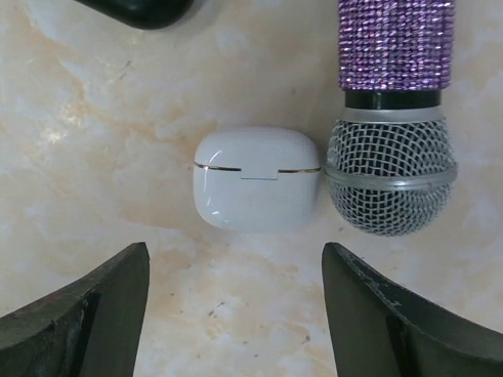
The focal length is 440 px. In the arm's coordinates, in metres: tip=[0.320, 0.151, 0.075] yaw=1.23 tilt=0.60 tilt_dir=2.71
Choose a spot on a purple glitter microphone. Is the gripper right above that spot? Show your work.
Purple glitter microphone: at (391, 96)
Spot straight below the gripper: (231, 216)
Offset right in the picture ≈ 0.055 m
Offset up in the picture ≈ 0.050 m
Picture right, in the arm's axes = (cos(yaw), sin(yaw)) = (cos(1.23), sin(1.23)) = (0.334, 0.942)
Picture up, in the arm's axes = (-sin(yaw), cos(yaw)) = (-0.942, 0.334)
Move = offset right × picture right + offset up × picture up = 0.055 × (0.334, 0.942) + 0.050 × (-0.942, 0.334) = (-0.029, 0.069) m
Target = tip + move = (0.320, 0.151) + (-0.029, 0.069) = (0.291, 0.220) m
Distance to move = √((-0.029)² + 0.069²) = 0.075 m
Lined up (within 0.02 m)? 0.075 ≥ 0.02, so no
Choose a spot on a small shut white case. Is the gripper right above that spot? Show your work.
Small shut white case: at (257, 177)
Spot straight below the gripper: (231, 216)
Offset right in the picture ≈ 0.010 m
Offset up in the picture ≈ 0.017 m
Picture right, in the arm's axes = (cos(yaw), sin(yaw)) = (cos(1.23), sin(1.23)) = (0.334, 0.942)
Picture up, in the arm's axes = (-sin(yaw), cos(yaw)) = (-0.942, 0.334)
Move = offset right × picture right + offset up × picture up = 0.010 × (0.334, 0.942) + 0.017 × (-0.942, 0.334) = (-0.013, 0.015) m
Target = tip + move = (0.320, 0.151) + (-0.013, 0.015) = (0.307, 0.166) m
Distance to move = √((-0.013)² + 0.015²) = 0.01985 m
Lined up (within 0.02 m)? 0.01985 < 0.02, so yes
